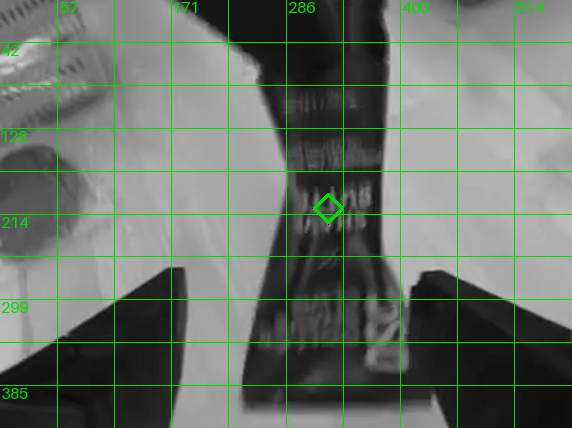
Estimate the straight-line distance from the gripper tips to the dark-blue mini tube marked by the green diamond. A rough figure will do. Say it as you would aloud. two centimetres
